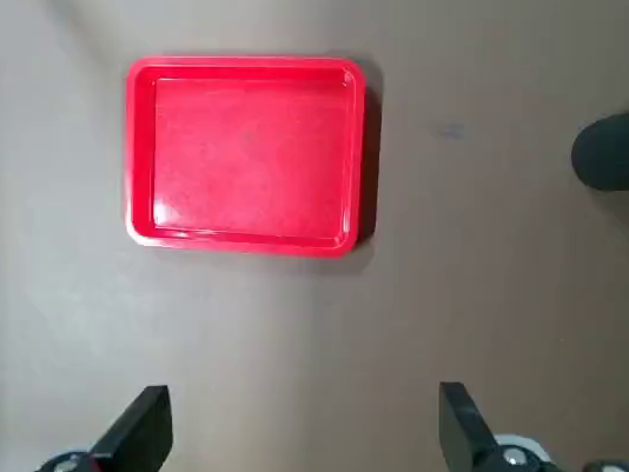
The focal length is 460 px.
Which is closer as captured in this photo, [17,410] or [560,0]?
[560,0]

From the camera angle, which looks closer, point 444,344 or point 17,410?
point 444,344

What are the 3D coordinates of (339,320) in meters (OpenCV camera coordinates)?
(0.037, 0.121, 0.655)

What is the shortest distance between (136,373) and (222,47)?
50.2 cm

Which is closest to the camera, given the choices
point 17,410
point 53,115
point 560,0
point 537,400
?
point 560,0

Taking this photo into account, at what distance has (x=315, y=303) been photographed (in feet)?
2.16

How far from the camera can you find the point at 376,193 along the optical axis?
2.068 feet

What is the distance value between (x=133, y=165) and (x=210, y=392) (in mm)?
352

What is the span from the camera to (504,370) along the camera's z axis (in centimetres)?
62.7

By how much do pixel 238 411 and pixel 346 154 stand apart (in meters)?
0.41

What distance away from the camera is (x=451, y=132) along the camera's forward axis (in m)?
0.61

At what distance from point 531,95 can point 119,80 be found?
22.83 inches

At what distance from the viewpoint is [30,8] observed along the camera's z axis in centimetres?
68.1

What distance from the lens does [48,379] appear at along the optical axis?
28.84 inches

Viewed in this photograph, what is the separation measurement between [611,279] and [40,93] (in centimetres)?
85.9

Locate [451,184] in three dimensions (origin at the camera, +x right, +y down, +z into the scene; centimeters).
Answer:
(18.8, -7.1, 61.4)

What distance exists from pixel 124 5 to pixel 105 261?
1.236ft

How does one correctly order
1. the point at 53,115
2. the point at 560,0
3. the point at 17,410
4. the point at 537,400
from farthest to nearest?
the point at 17,410 → the point at 53,115 → the point at 537,400 → the point at 560,0

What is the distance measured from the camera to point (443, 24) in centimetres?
59.6

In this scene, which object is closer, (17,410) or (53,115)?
(53,115)

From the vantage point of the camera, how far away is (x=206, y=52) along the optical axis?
64.7 cm

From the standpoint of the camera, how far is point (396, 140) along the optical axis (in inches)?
24.40

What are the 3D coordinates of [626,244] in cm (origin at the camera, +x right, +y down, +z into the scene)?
(41.6, 1.1, 58.7)
